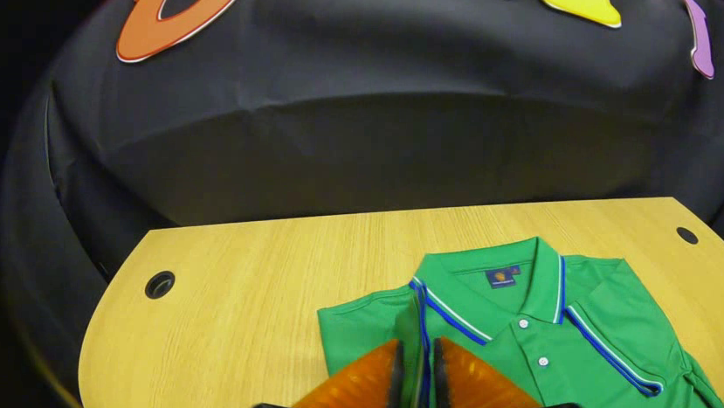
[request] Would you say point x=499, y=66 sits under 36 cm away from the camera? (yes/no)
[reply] yes
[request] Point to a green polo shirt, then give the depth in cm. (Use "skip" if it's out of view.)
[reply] x=541, y=332, 16 cm
